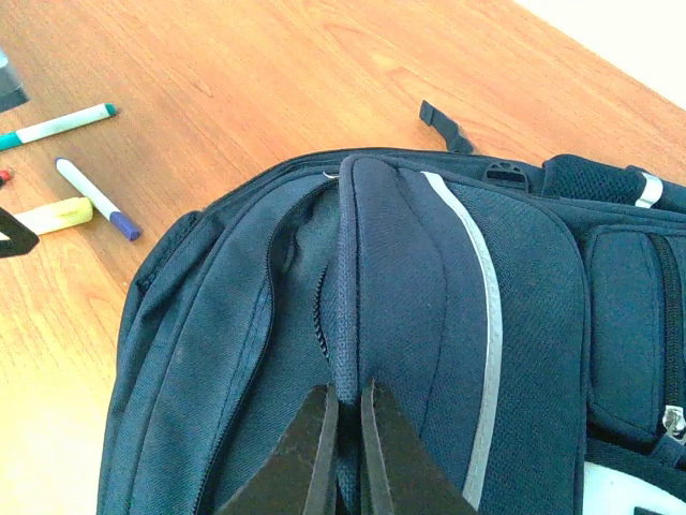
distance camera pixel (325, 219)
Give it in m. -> 0.224 m.
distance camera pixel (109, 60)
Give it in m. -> 0.466 m.
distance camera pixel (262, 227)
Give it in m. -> 0.224 m.
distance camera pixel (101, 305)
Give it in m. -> 0.345 m.
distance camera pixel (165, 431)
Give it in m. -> 0.188 m.
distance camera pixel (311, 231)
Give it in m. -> 0.224 m.
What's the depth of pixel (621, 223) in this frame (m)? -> 0.241 m.
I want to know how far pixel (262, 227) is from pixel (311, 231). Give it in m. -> 0.026 m.
